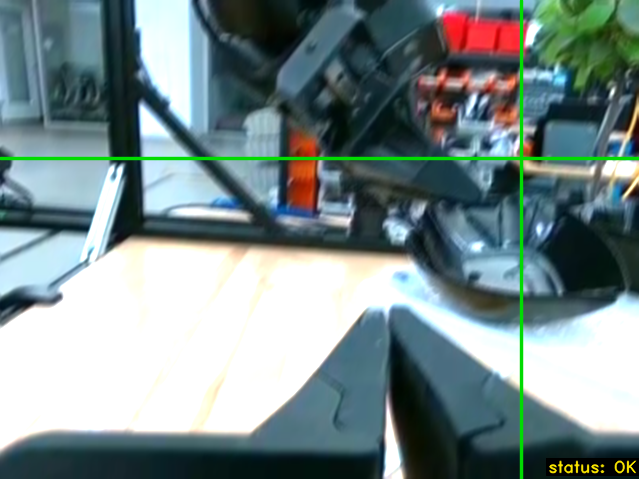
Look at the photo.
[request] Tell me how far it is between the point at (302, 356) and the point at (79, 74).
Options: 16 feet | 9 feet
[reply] 16 feet
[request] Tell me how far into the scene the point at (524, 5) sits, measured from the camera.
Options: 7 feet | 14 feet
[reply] 14 feet
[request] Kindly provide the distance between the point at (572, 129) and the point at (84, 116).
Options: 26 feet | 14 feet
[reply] 14 feet
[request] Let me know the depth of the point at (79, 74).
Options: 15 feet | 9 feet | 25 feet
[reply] 15 feet
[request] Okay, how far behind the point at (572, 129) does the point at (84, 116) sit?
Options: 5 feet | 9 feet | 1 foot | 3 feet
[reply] 9 feet
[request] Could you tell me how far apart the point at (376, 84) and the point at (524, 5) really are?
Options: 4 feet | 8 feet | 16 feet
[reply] 16 feet
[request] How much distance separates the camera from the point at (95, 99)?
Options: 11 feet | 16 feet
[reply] 16 feet
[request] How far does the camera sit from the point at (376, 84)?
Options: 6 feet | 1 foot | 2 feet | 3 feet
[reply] 1 foot
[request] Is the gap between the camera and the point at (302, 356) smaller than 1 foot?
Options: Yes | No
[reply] No
